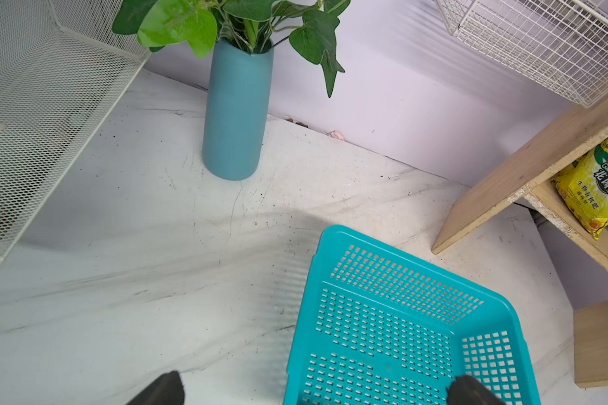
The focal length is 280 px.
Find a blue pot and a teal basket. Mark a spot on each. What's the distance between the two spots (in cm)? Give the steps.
Blue pot: pixel (240, 85), depth ≈ 35.8 cm
Teal basket: pixel (399, 326), depth ≈ 48.0 cm
Difference across the image ≈ 40.7 cm
Depth difference = 48.0 - 35.8 = 12.2 cm
Distance = √(difference across the image² + depth difference²) = √(40.7² + 12.2²) = 42.5 cm
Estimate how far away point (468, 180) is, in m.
0.770
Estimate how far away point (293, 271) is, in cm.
45.9
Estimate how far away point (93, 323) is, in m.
0.327
